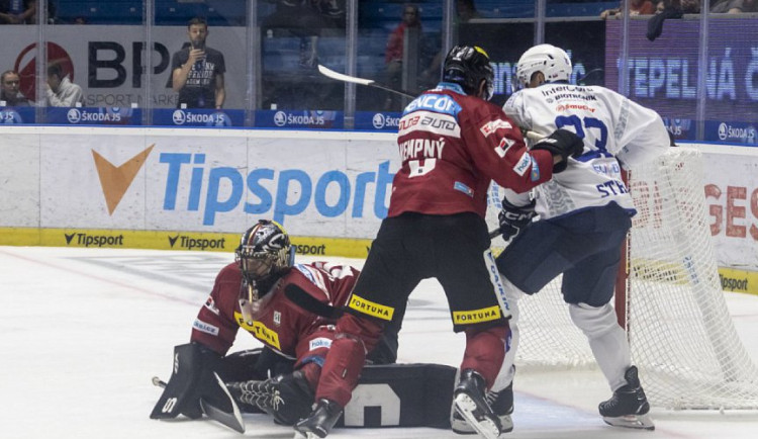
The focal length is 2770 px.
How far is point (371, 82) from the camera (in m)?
10.46
